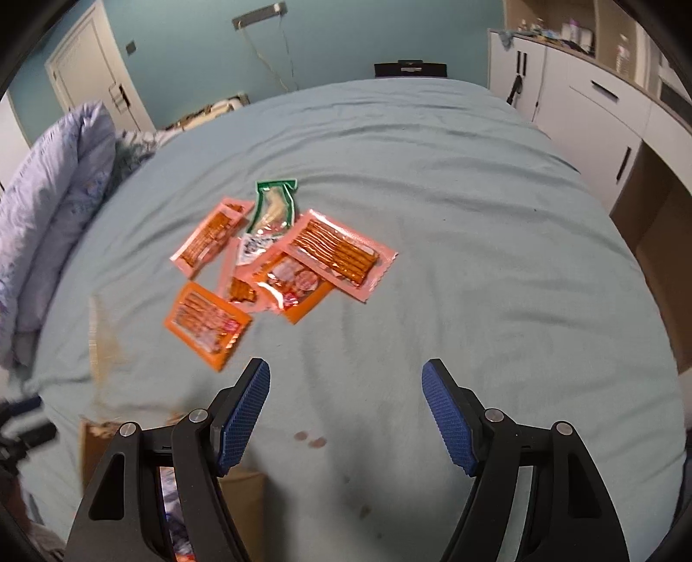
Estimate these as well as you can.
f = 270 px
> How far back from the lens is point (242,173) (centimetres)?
Approximately 42.5 centimetres
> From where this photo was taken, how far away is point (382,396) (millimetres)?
Approximately 206 millimetres
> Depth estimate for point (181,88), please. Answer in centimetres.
Approximately 119.6 centimetres
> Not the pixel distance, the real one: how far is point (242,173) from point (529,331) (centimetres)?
Approximately 48.3 centimetres
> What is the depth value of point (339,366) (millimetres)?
Approximately 223 millimetres
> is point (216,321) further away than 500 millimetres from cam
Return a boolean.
False
